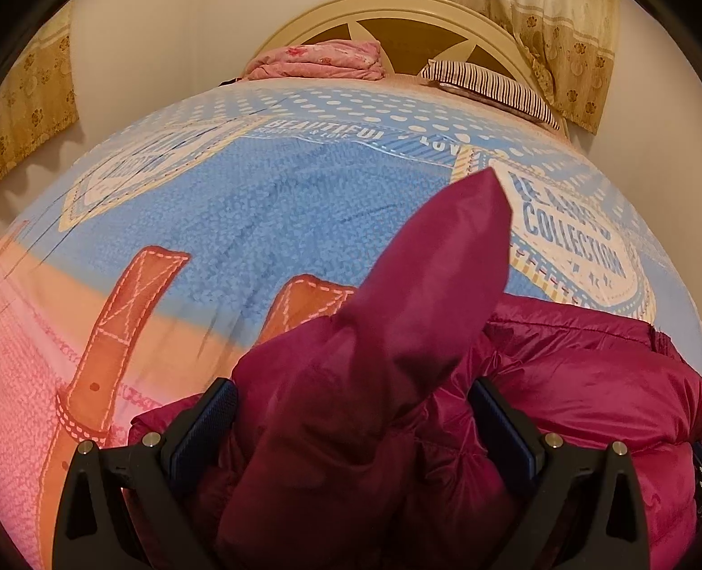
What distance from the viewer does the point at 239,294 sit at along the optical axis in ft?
0.461

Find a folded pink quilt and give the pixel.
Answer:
(320,58)

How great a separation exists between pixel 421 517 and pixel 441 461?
0.074 feet

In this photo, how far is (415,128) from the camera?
0.371 metres

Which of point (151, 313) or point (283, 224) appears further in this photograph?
point (283, 224)

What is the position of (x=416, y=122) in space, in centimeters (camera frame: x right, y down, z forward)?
(11.0, -27.6, 40.1)

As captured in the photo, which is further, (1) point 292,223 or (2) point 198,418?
(1) point 292,223

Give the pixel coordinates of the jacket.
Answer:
(594, 373)

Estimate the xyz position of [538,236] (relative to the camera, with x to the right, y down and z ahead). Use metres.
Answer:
(0.169, -0.046, 0.206)

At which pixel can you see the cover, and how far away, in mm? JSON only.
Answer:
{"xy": [257, 206], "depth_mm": 193}

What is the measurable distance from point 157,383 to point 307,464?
9.0 centimetres

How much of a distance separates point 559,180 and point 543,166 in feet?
0.175

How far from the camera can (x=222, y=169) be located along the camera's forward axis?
0.237 m

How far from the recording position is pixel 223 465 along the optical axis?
0.079m

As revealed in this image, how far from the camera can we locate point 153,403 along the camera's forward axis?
96mm

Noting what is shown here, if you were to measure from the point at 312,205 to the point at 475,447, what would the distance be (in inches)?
7.07

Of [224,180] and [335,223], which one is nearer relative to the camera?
[335,223]

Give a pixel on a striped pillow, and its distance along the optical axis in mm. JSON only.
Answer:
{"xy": [491, 87], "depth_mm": 825}

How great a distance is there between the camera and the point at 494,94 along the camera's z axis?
0.831m

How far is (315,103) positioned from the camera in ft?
1.481

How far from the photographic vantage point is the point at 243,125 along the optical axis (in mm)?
345
